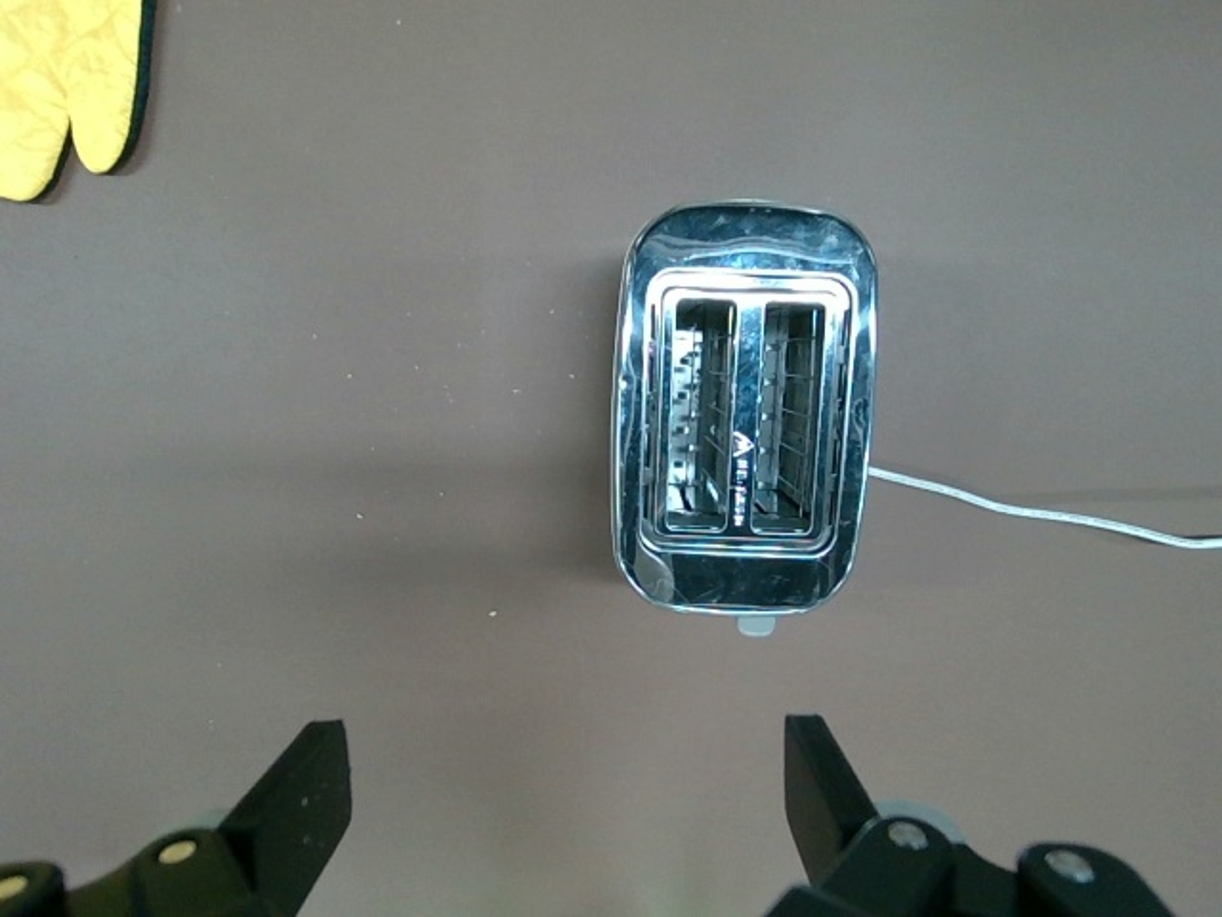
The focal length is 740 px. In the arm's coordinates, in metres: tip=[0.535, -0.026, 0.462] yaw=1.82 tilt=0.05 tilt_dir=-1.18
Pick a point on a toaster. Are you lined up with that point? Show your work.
Toaster: pixel (747, 436)
Where the gripper would land: (614, 500)
Error right in the image ≈ 0.079 m
Error up in the image ≈ 0.039 m
Image right, in the arm's axes = (cos(yaw), sin(yaw)) = (cos(1.82), sin(1.82)) = (-0.247, 0.969)
Image up, in the arm's axes = (-sin(yaw), cos(yaw)) = (-0.969, -0.247)
Move = error right × image right + error up × image up = 0.079 × (-0.247, 0.969) + 0.039 × (-0.969, -0.247) = (-0.057, 0.067) m
New position = tip + move = (0.535, -0.026) + (-0.057, 0.067) = (0.478, 0.041) m
Distance to move = √((-0.057)² + 0.067²) = 0.088 m
Lined up (within 0.02 m)? 0.088 ≥ 0.02, so no
